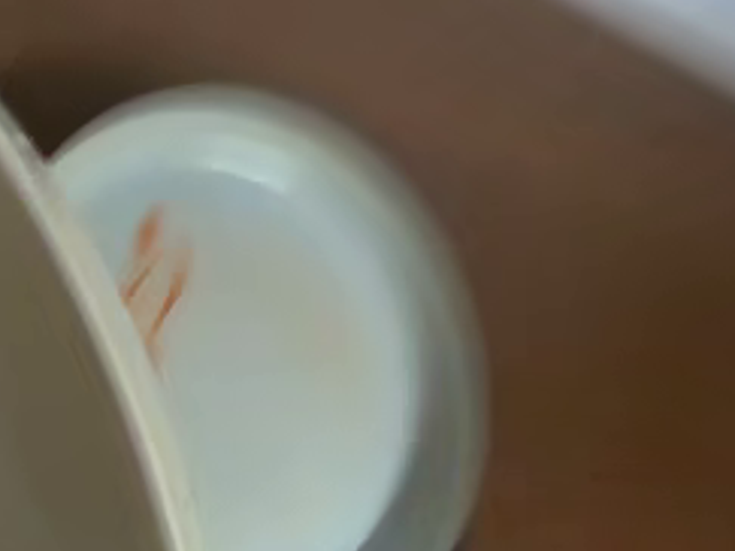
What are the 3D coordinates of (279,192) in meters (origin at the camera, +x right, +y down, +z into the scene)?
(-0.034, -0.031, 0.373)

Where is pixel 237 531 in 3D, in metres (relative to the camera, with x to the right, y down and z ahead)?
(-0.044, 0.086, 0.325)

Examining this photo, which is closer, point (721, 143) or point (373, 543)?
point (373, 543)

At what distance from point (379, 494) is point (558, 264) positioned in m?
0.184

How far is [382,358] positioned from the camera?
1.268 feet

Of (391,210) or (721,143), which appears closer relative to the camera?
(391,210)

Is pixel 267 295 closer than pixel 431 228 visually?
Yes

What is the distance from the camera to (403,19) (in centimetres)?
50.6

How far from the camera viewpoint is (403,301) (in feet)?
1.278

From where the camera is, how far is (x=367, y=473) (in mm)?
368

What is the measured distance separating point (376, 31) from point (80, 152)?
0.217 m

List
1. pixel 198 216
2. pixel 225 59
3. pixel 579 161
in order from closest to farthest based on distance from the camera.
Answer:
pixel 198 216
pixel 225 59
pixel 579 161

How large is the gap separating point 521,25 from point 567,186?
100 millimetres

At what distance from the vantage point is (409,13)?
510mm

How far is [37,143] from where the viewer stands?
1.124 ft

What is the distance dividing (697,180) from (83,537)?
0.565m

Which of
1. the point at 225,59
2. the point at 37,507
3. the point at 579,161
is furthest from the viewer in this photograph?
the point at 579,161

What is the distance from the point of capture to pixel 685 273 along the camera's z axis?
570mm

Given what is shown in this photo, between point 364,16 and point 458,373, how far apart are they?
19.6cm

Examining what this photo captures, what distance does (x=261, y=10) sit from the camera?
0.443m

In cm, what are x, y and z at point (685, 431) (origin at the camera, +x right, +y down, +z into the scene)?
(15.4, 7.8, 51.5)

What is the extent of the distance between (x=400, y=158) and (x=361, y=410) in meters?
0.136

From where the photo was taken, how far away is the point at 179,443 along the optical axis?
31.8 centimetres
